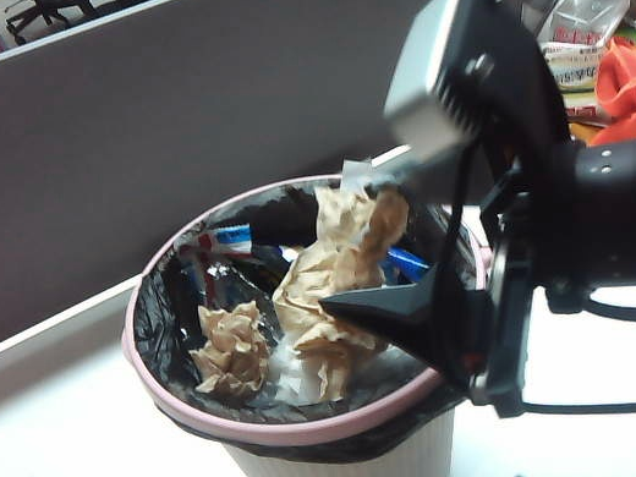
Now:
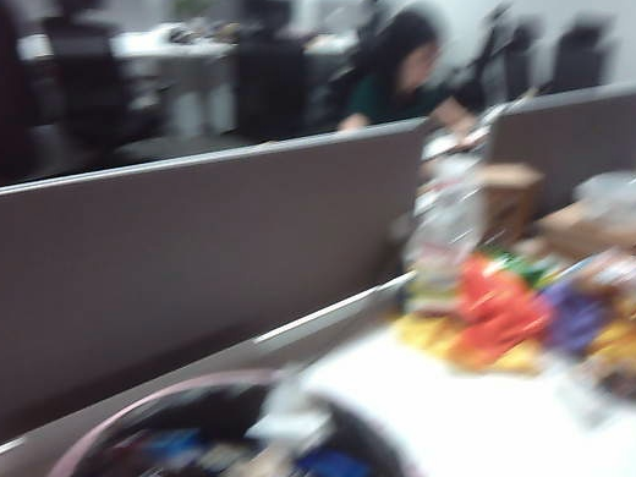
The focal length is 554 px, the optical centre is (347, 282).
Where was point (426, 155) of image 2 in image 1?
out of view
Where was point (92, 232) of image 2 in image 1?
[188, 59]
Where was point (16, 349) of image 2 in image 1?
[148, 180]
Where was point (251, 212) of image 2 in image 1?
[346, 18]
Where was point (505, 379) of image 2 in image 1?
out of view
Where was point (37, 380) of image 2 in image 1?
[173, 209]
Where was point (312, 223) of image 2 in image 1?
hidden
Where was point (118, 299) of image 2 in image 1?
[227, 127]
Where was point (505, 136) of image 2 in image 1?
out of view
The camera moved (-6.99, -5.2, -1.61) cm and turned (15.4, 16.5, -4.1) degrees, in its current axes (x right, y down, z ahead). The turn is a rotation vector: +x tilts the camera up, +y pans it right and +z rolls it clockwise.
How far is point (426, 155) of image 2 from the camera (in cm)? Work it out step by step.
In image 1: out of view, so can't triangulate
Estimated depth ≈ 103.0 cm
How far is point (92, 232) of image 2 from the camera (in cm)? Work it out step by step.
In image 1: (188, 59)
Lens distortion: small
With the camera's turn undone = (188, 59) rotated by (-15.4, -16.5, 4.1) degrees = (27, 185)
Disparity in x = 27 - 92 = -65 px
Pixels from centre = 27 - 347 = -320 px
Depth = (focal length × move right - pixels from centre × move ahead) / disparity = (554 × (-6.99) - (-320) × (-1.61)) / (-65) = (-3872.46 - 515.2) / (-65) = -4387.66 / (-65) = 67.5 cm
